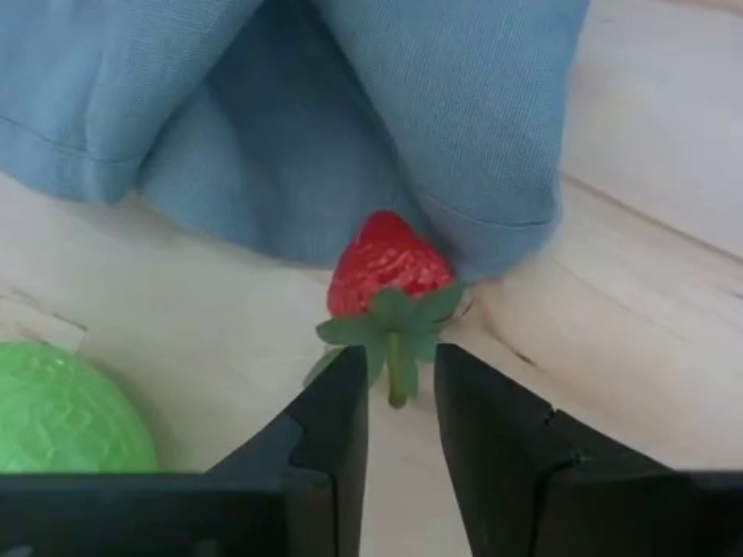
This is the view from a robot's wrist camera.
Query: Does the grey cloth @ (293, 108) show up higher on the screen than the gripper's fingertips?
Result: yes
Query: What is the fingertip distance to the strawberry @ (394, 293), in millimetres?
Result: 18
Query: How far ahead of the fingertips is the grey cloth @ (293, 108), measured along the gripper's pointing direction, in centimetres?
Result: 6.0
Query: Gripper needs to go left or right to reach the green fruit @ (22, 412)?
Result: left
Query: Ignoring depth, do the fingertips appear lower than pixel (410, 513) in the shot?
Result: no
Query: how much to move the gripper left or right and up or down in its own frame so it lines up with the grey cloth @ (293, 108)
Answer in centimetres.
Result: left: 2.8, then up: 4.9
